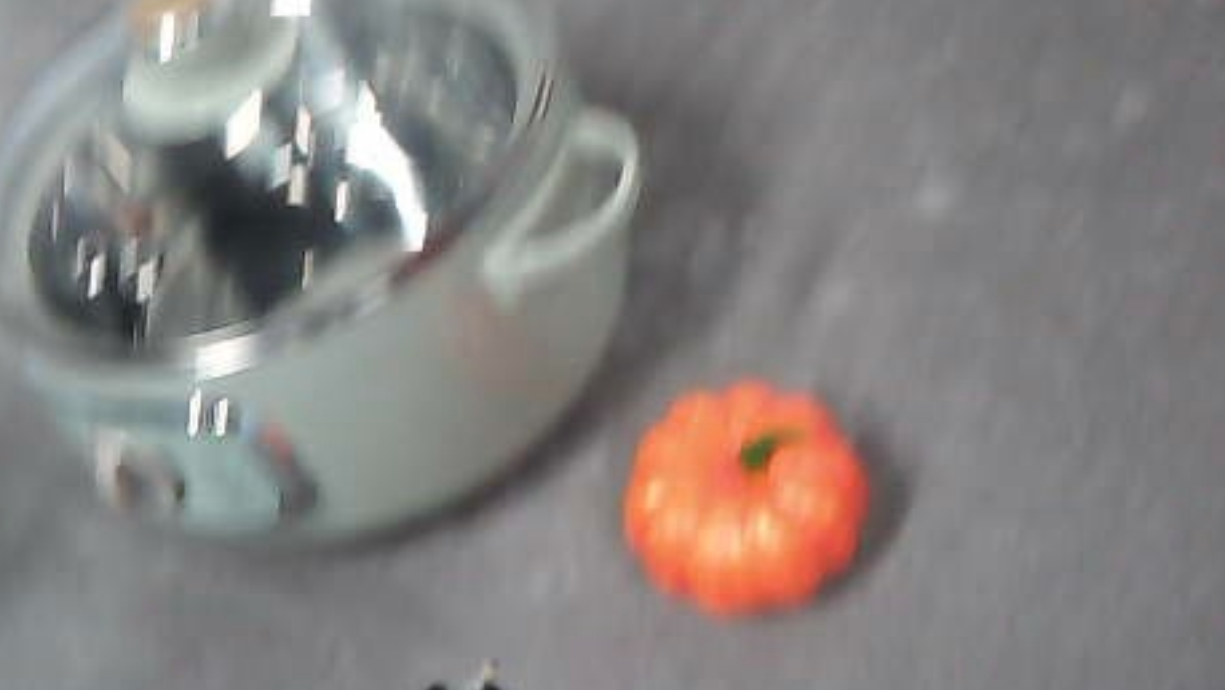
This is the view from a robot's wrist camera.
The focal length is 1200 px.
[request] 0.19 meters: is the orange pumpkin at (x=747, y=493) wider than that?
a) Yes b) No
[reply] b) No
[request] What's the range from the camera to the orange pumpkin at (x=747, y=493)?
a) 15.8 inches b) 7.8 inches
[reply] a) 15.8 inches
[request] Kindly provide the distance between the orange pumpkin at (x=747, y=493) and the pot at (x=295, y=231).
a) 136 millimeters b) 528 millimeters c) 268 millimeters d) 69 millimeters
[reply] c) 268 millimeters
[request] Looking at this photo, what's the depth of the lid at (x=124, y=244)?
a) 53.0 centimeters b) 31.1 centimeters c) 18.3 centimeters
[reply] a) 53.0 centimeters
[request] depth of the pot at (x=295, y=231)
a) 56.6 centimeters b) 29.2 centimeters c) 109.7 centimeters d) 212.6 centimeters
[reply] a) 56.6 centimeters
